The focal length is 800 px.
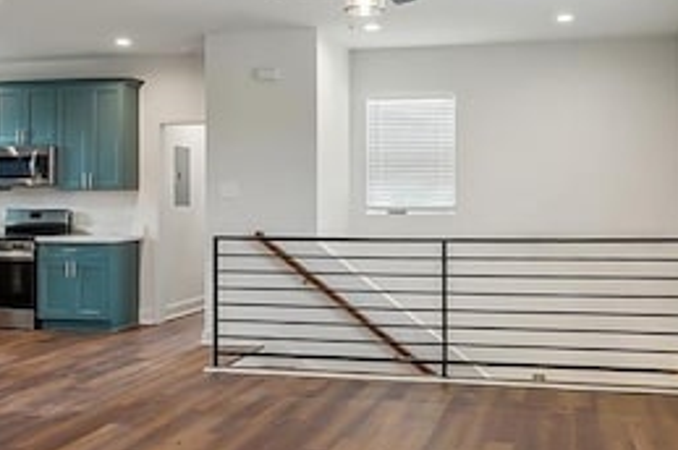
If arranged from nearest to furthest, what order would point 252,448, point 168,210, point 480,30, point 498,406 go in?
point 252,448 → point 498,406 → point 480,30 → point 168,210

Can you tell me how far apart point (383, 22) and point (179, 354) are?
3.23 metres

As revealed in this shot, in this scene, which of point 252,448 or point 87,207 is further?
point 87,207

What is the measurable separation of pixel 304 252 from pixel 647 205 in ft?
10.7

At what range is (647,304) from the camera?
7419mm

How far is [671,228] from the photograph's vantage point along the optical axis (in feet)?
24.3

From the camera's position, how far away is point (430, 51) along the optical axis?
7.84 metres

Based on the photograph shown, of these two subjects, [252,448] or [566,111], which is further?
[566,111]

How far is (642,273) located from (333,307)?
9.53 ft

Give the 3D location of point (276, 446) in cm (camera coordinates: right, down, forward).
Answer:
(-31, 113, 418)

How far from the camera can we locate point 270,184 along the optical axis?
22.9ft

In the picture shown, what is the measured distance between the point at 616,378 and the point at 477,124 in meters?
2.72

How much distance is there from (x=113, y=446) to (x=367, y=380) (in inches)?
77.7

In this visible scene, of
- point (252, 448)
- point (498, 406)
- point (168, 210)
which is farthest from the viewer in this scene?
point (168, 210)

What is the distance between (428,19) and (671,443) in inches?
152

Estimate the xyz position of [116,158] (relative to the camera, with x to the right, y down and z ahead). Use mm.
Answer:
(-2214, -683, 8069)

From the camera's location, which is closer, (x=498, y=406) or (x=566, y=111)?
(x=498, y=406)

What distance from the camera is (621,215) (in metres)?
7.51

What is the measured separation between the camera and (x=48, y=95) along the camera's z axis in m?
8.20

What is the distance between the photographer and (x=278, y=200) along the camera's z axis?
697 centimetres

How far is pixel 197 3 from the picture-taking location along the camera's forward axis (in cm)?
601

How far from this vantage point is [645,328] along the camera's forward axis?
290 inches

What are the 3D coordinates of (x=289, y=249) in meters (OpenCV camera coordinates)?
(-0.42, 0.21, 7.01)
